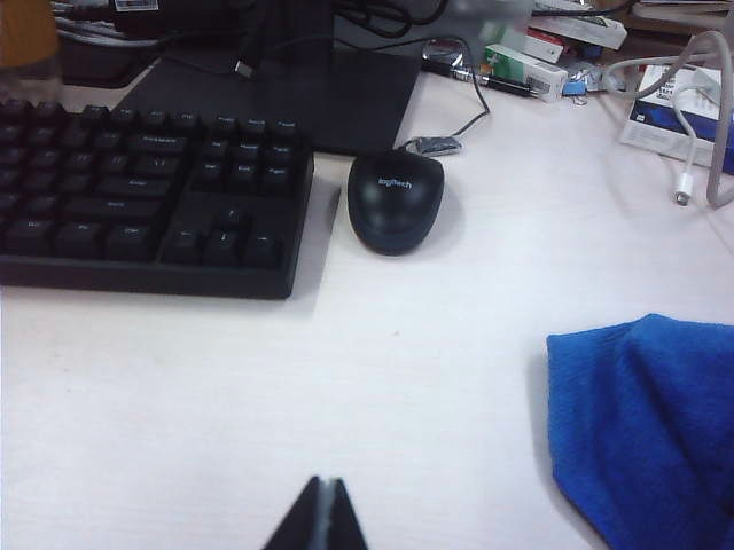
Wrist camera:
claw tip to the keyboard at column 123, row 199 distance:
0.237 m
fingertips to the black mouse at column 396, row 186:
0.238 m
